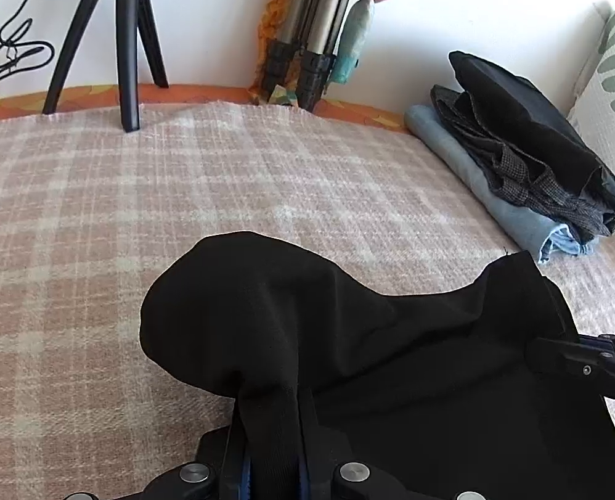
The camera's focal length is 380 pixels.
Can you tell me whether the point at 129,98 or the point at 104,76 is closer to the camera?
A) the point at 104,76
B) the point at 129,98
B
The point at 437,424 — depth?
A) 6 in
B) 9 in
C) 14 in
D) 4 in
A
Which is the more faraway one, the point at 120,114 or the point at 57,347?
A) the point at 57,347
B) the point at 120,114
B
Which sits closer to the camera, the point at 41,130 or the point at 60,213, in this frame?
A) the point at 41,130
B) the point at 60,213
B
Estimate the true distance between the point at 104,76 and the point at 120,114.
A) 11 in
B) 5 in
B
